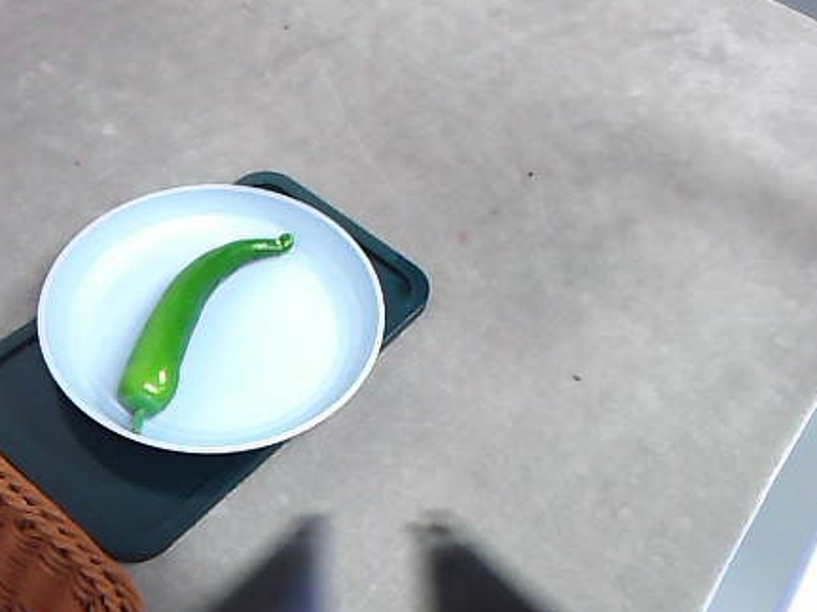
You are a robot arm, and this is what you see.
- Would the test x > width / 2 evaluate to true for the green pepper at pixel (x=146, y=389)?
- no
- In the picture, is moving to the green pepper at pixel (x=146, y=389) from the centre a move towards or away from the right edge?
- away from
